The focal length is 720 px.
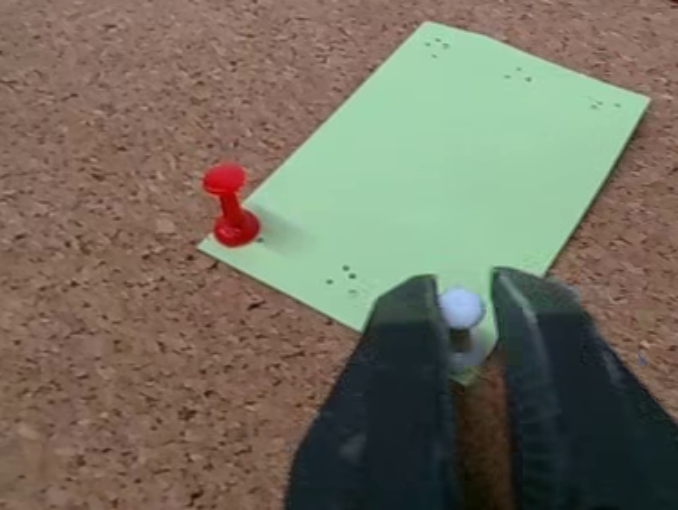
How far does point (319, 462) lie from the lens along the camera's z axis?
64 millimetres

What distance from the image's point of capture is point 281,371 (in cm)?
10.5

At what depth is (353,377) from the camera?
0.075 m

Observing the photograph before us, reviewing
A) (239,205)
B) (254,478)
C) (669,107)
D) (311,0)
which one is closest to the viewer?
(254,478)

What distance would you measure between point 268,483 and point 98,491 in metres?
0.022

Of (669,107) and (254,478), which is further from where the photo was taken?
(669,107)

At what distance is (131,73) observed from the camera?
0.152 meters

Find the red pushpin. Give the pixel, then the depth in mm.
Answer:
[228,203], 115 mm

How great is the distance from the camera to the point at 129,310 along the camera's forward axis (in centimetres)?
11.3

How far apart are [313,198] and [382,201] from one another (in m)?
0.012

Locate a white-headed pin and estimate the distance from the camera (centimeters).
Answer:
(460,308), 9.2 centimeters

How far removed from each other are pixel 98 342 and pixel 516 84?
9.3cm

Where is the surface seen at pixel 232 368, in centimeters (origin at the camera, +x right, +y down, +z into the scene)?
(-1.5, 1.6, 10.6)

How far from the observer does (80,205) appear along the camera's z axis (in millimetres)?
128

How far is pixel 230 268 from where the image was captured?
0.117m

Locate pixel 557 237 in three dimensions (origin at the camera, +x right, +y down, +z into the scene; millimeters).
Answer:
(37, -3, 117)

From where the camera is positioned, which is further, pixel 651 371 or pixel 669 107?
pixel 669 107

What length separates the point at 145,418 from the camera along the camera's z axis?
0.101m

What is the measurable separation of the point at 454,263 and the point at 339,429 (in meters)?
0.053
